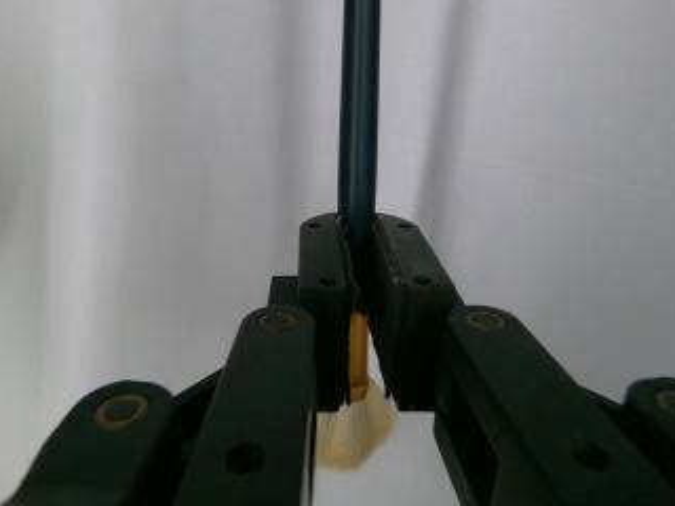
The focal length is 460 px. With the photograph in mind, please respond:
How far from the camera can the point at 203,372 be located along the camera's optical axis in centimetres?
17.3

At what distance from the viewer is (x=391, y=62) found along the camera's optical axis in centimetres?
14.7

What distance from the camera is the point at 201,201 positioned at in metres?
0.160

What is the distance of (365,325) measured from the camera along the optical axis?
3.73 inches

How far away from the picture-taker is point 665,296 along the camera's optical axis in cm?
15.7

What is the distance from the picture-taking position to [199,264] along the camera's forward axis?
0.164 metres

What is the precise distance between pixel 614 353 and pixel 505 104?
0.094 meters

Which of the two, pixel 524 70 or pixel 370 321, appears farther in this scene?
pixel 524 70

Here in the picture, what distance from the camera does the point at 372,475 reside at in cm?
17.7

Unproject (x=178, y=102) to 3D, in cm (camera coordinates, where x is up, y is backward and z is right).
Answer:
(5.1, -15.3, -5.4)

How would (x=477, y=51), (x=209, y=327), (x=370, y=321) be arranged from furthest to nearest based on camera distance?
(x=209, y=327) → (x=477, y=51) → (x=370, y=321)

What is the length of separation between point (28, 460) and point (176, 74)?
16.8 cm

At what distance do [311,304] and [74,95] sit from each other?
0.436 feet

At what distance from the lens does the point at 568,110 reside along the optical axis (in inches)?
5.78

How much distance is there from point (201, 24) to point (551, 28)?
4.37 inches

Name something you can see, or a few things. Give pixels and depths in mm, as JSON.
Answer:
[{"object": "brush", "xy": [359, 159], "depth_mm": 88}]

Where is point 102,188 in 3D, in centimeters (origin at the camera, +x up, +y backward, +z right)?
(2.3, -16.1, -8.4)

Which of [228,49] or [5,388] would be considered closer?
[228,49]
